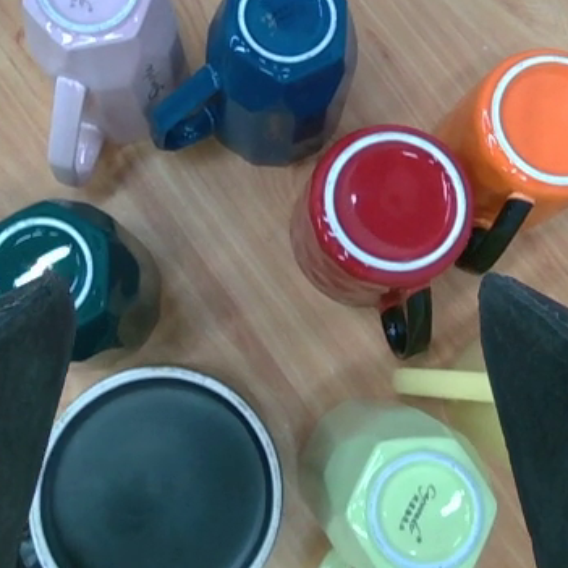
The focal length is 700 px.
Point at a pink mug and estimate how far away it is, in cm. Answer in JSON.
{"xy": [102, 38], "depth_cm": 31.9}
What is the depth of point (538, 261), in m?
0.425
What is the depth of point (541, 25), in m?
0.459
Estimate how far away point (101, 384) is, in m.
0.285
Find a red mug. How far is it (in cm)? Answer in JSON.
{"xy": [384, 211], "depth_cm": 33.6}
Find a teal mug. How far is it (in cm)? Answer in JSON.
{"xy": [60, 237], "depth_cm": 29.5}
